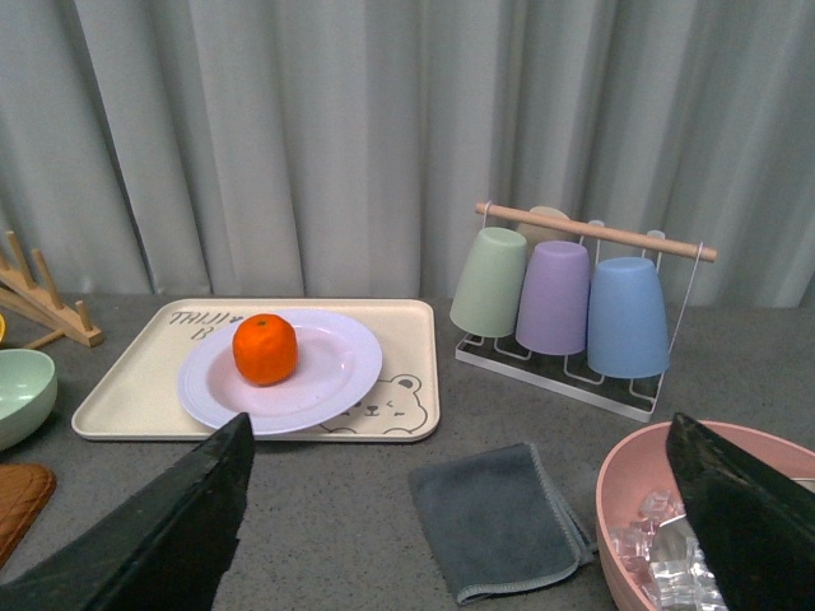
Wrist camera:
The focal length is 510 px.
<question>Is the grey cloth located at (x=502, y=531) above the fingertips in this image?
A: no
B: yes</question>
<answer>A: no</answer>
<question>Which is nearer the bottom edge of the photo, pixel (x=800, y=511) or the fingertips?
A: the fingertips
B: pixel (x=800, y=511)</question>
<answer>B: pixel (x=800, y=511)</answer>
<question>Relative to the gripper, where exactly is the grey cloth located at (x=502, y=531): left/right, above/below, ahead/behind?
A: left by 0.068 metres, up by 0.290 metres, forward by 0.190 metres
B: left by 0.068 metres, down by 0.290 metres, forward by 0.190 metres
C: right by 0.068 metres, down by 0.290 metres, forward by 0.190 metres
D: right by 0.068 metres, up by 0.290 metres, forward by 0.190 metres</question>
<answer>C: right by 0.068 metres, down by 0.290 metres, forward by 0.190 metres</answer>
